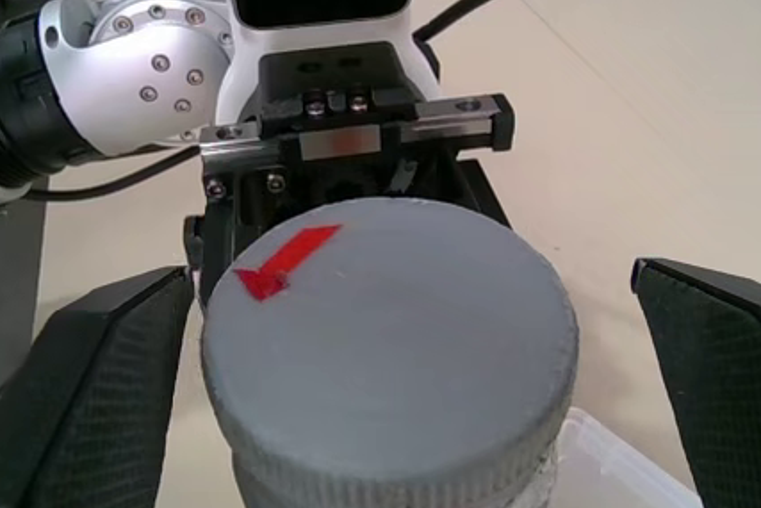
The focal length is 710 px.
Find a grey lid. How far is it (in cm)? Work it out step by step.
Position in the image: (398, 385)
Edges: (204, 359), (576, 359)
Size in pixels = 576 - 204 = 372 px
Physical size ≈ 4.4 cm
Depth = focal length * physical size / size in pixels = 710 * 4.4 / 372 = 8.4 cm
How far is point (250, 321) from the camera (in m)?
0.087
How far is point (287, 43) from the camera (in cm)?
18.0
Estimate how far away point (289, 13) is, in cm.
16.9
